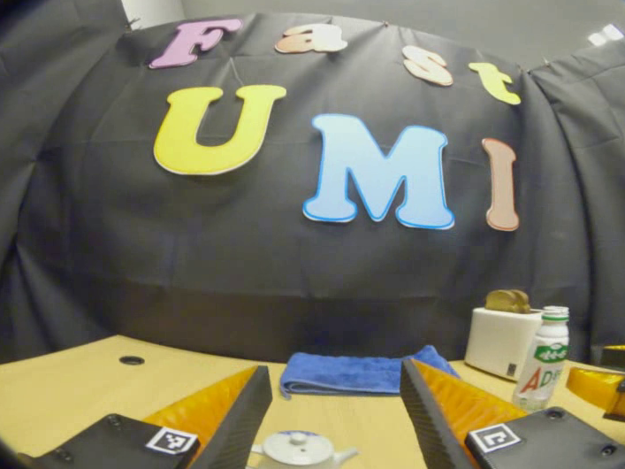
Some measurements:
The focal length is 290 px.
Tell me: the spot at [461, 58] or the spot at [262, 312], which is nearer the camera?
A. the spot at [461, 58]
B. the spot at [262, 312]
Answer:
B
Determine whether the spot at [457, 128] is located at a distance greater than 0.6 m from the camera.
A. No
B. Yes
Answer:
B
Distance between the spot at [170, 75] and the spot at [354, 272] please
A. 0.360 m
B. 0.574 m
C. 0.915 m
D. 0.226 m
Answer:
C
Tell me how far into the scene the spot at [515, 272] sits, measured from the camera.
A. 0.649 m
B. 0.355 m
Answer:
A
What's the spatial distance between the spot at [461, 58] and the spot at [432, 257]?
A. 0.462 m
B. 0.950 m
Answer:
B
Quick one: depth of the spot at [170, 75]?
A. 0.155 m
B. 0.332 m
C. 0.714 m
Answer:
C
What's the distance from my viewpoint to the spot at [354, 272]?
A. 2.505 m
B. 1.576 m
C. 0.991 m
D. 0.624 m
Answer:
D
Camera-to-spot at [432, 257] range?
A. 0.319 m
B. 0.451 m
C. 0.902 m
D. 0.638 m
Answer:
D
